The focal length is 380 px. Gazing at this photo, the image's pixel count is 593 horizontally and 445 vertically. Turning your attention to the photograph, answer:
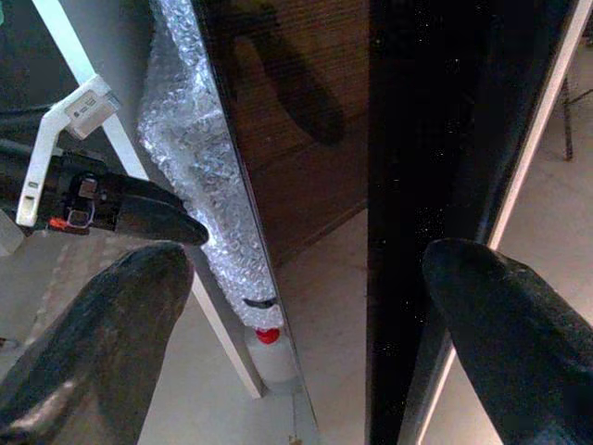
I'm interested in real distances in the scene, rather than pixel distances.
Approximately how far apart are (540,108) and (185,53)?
0.261m

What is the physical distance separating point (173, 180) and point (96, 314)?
10.35 inches

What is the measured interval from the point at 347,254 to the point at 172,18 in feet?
0.780

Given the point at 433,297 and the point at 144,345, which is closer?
the point at 144,345

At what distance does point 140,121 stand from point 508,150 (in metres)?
0.323

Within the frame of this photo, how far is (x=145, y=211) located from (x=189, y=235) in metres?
0.038

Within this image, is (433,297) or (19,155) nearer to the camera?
(433,297)

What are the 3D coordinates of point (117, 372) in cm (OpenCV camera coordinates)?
(-3.0, 2.6, 6.4)

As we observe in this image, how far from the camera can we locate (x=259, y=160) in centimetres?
10.2

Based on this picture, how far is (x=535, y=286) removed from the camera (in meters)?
0.071

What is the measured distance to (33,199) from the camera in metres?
0.217

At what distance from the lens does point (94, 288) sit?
69 mm

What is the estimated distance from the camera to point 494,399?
7.3cm

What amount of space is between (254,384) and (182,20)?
66.3cm

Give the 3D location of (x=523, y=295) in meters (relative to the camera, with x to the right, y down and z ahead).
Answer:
(0.042, 0.014, 0.069)

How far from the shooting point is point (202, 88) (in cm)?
28.2

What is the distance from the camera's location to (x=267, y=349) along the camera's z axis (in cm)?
69.1

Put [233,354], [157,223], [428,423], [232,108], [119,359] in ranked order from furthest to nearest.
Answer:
[233,354] > [157,223] > [428,423] > [232,108] > [119,359]

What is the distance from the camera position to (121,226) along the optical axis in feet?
0.848

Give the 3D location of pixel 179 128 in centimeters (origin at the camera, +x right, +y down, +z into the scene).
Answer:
(-9.3, -7.1, 29.7)

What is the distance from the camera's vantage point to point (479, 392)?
0.079 m

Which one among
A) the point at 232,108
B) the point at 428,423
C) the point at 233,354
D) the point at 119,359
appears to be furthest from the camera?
the point at 233,354

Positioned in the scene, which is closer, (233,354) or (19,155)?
(19,155)
